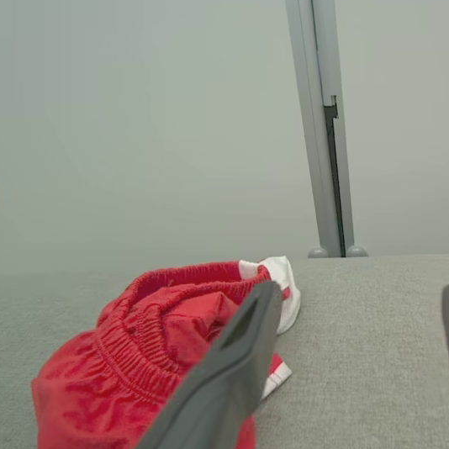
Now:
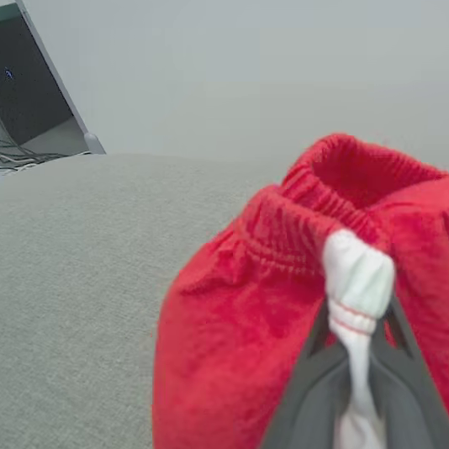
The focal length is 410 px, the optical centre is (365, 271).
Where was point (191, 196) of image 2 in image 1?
[25, 301]
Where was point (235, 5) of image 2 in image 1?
[62, 140]
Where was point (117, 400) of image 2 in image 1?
out of view
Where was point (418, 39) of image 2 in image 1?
[226, 161]
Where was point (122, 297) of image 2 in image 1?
out of view
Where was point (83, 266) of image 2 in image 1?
out of view
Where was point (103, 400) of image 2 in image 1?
out of view
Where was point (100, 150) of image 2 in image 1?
out of view
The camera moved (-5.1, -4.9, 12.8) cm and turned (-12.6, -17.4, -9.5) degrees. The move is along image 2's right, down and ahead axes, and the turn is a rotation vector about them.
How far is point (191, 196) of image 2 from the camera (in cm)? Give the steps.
Same point in image 1: (25, 301)
Lens distortion: too large to triangulate
Depth by eye ~ 36.2 cm
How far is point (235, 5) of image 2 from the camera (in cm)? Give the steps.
Same point in image 1: (62, 140)
Lens distortion: too large to triangulate
Depth by eye ~ 61.6 cm
